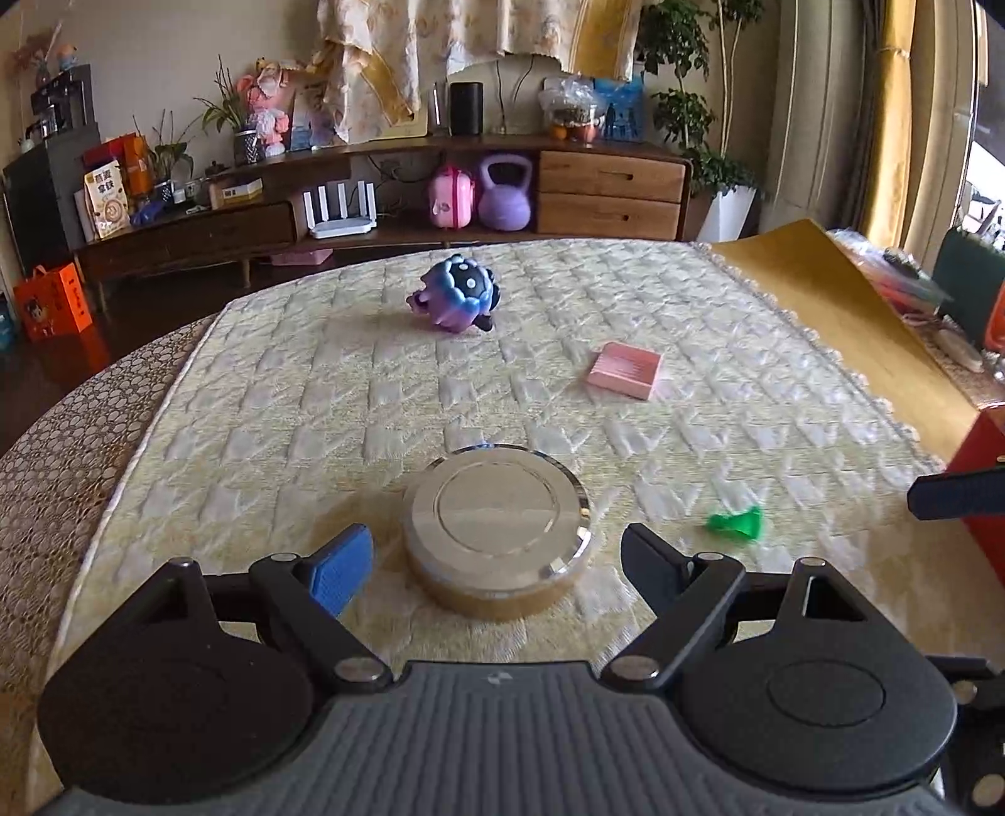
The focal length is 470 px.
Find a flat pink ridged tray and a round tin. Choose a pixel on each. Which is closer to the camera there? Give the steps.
Flat pink ridged tray: at (625, 369), depth ≈ 29.2 cm
Round tin: at (500, 528), depth ≈ 17.3 cm
Depths: 17.3 < 29.2
Closer to the camera: round tin
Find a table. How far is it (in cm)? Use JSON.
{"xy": [189, 390], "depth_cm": 27.9}
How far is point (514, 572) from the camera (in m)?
0.159
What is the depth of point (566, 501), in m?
0.183
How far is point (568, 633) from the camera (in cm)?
16.3
